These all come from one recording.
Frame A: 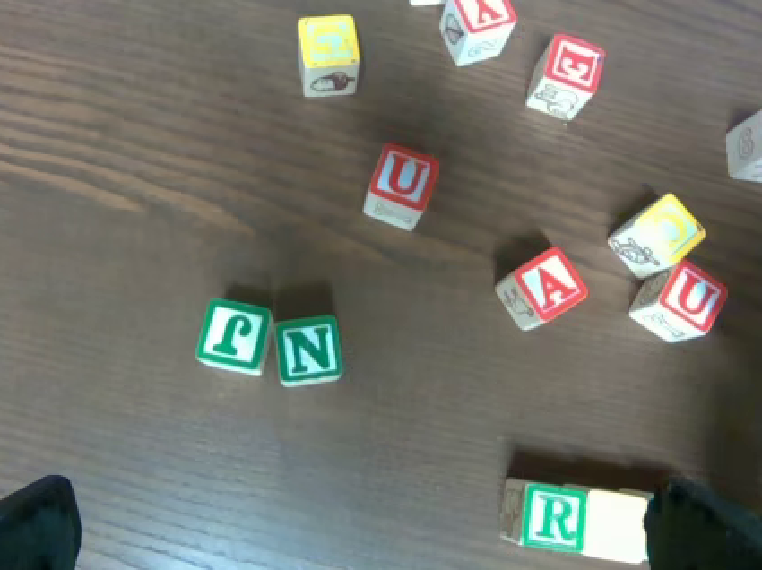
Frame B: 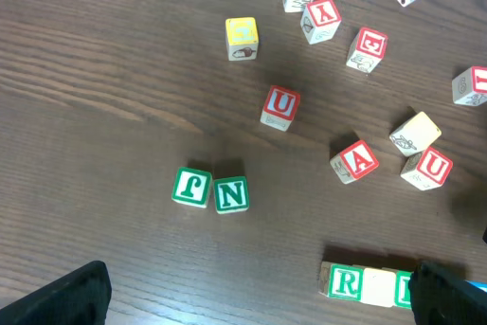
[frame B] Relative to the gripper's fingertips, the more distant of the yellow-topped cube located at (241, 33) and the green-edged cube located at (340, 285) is the yellow-topped cube.
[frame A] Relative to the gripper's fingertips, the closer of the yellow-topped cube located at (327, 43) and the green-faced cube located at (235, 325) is the green-faced cube.
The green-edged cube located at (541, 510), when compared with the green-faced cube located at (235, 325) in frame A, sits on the right.
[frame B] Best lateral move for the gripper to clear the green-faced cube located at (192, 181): right.
